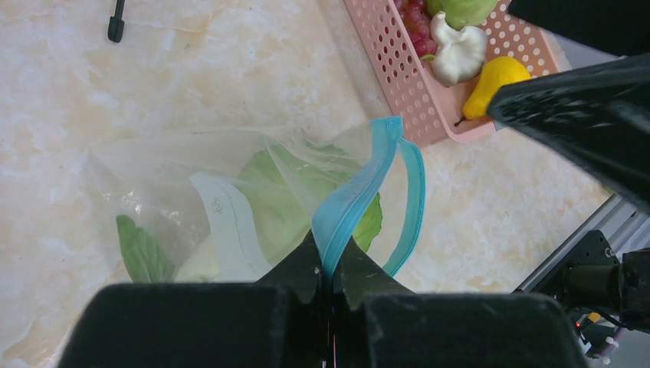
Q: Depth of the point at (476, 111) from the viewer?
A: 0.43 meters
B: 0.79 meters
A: A
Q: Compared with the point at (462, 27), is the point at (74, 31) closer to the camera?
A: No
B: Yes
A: B
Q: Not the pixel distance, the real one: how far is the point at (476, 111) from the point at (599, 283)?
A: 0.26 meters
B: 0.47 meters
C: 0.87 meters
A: A
